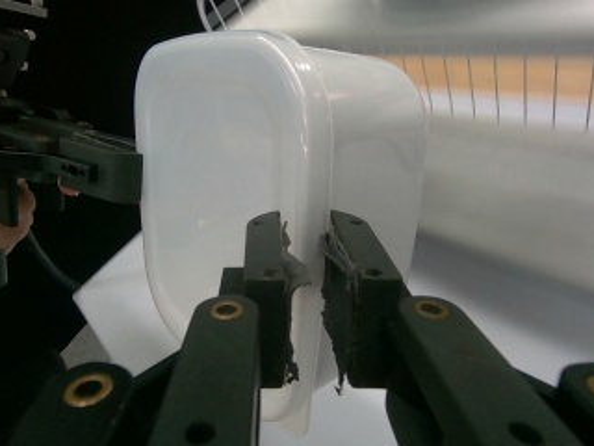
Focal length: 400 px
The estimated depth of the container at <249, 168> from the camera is 5.5 in.
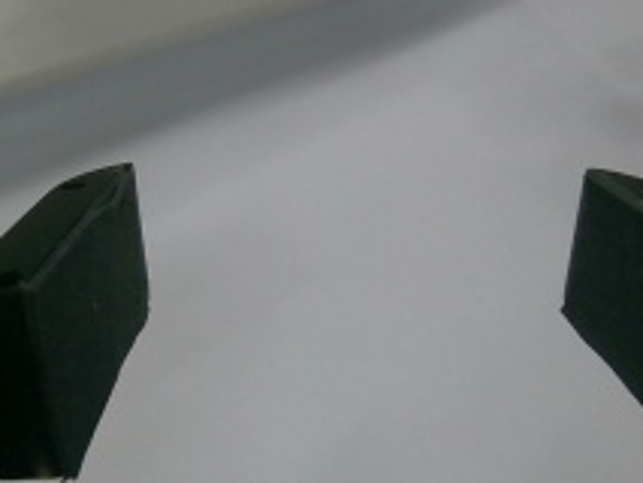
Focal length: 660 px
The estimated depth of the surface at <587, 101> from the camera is 15.9 in.
